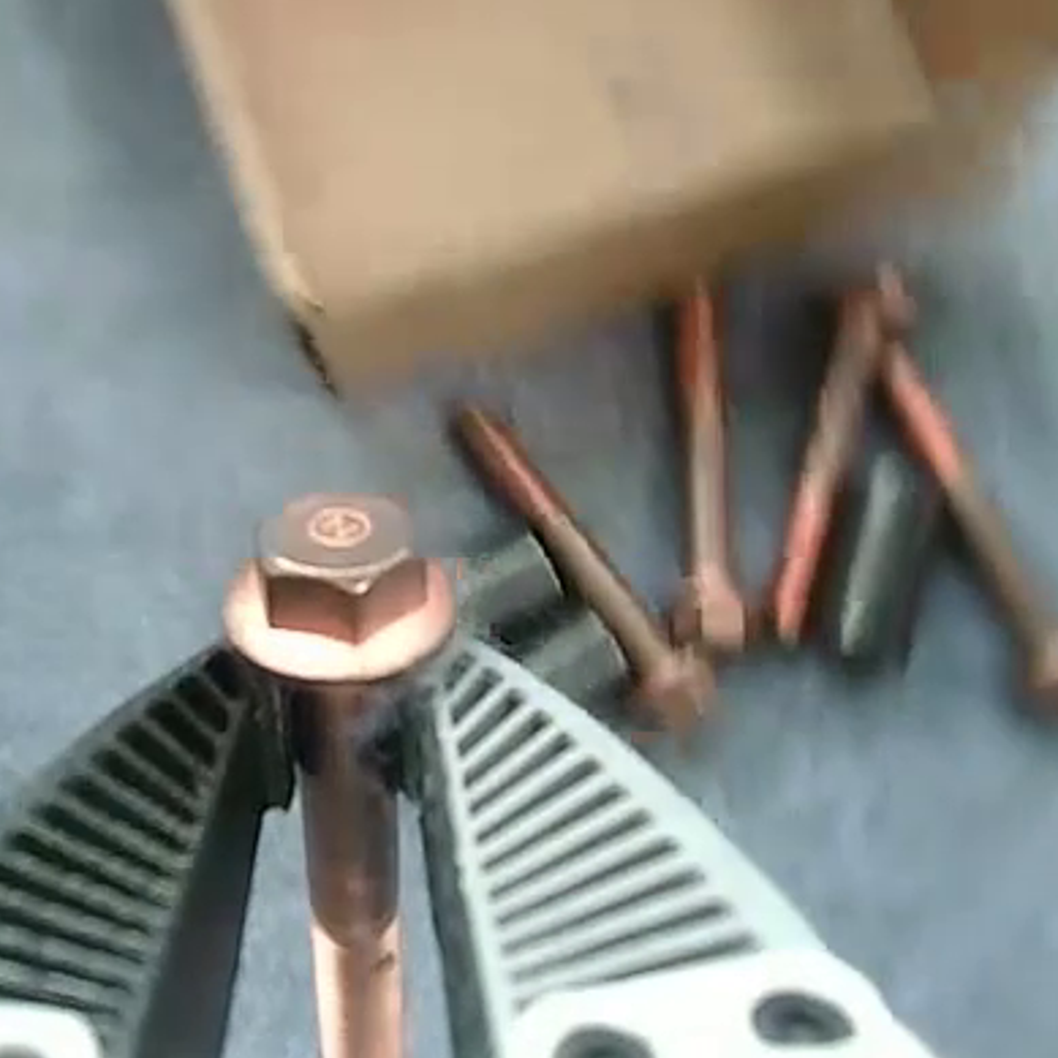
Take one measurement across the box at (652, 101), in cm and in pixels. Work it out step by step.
True size ≈ 14.6 cm
Endpoints: (205, 101), (1029, 101)
Size in pixels = 1029 − 205 = 824 px
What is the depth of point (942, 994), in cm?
22.3
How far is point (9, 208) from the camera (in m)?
0.29
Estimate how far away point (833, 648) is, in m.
0.23
